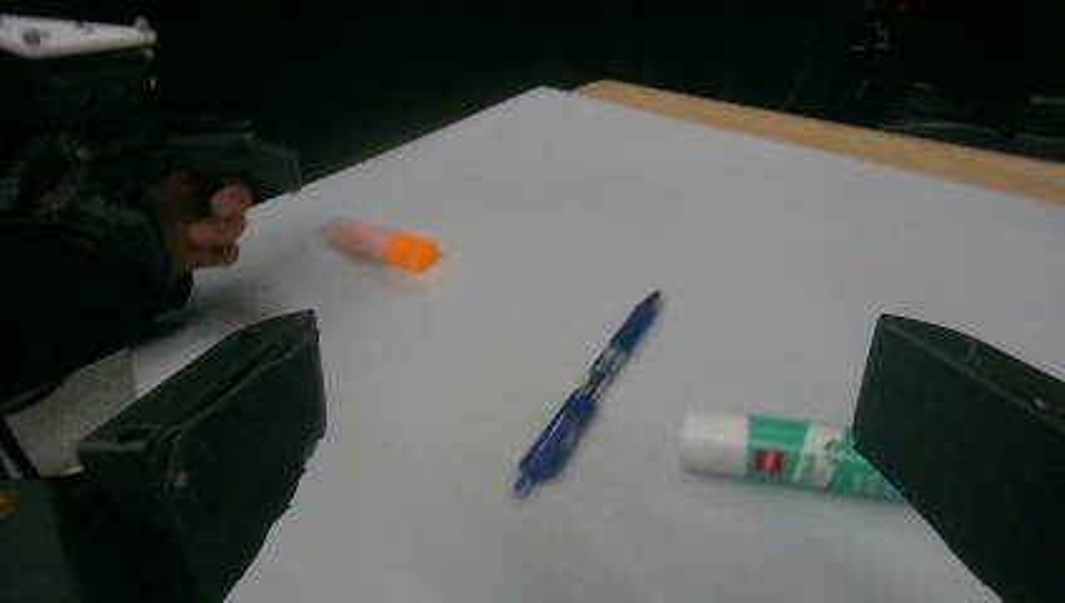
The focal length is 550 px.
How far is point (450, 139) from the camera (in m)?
0.600
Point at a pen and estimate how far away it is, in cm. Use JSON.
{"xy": [591, 388], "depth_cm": 27.1}
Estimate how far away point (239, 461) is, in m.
0.065
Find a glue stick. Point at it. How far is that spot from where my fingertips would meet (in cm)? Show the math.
Where the fingertips would meet: at (574, 332), depth ~ 11.2 cm
Glue stick: at (787, 458), depth ~ 20.9 cm
Ahead = object depth - fingertip depth = 20.9 - 11.2 = 9.7 cm
Right of the fingertips ~ 9.0 cm
Down from the fingertips ~ 5.4 cm
Straight-line distance = sqrt(ahead**2 + right**2 + down**2) = sqrt(9.7**2 + 9.0**2 + 5.4**2) = 14.3 cm
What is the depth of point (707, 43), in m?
1.491
